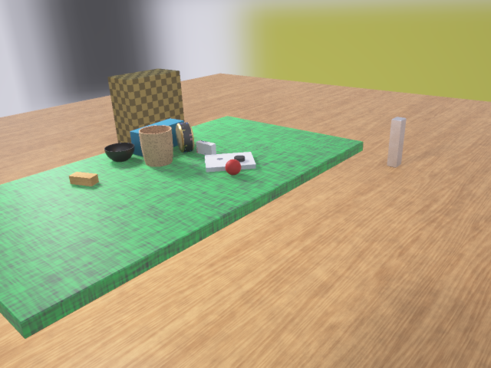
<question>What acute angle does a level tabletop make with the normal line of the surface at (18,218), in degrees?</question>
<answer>around 90°</answer>
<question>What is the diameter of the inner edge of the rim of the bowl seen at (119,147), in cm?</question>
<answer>around 8 centimeters</answer>
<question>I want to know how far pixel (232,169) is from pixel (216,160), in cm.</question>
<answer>around 10 centimeters</answer>
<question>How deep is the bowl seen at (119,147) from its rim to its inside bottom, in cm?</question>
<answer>around 3 centimeters</answer>
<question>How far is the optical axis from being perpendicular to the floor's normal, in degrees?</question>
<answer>around 23°</answer>
